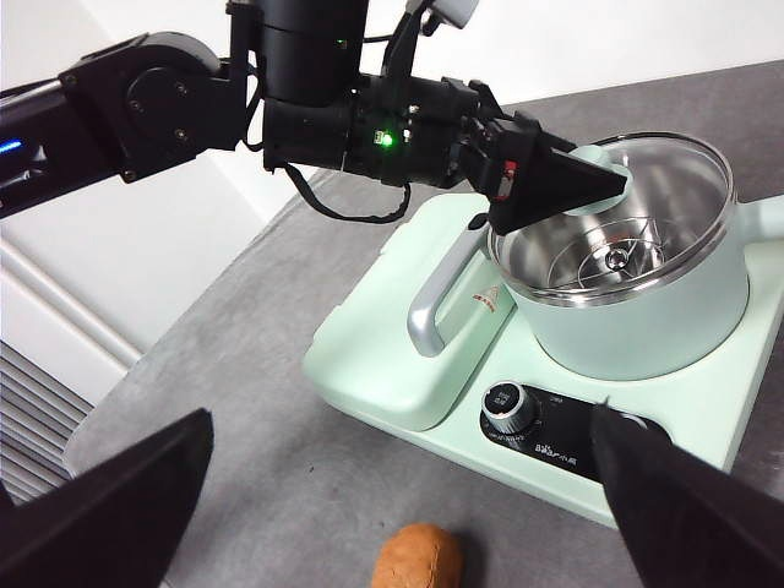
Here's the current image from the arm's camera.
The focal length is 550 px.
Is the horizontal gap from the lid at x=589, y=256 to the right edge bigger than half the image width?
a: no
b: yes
a
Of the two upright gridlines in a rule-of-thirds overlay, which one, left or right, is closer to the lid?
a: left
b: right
b
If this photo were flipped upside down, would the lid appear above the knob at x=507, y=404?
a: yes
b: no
b
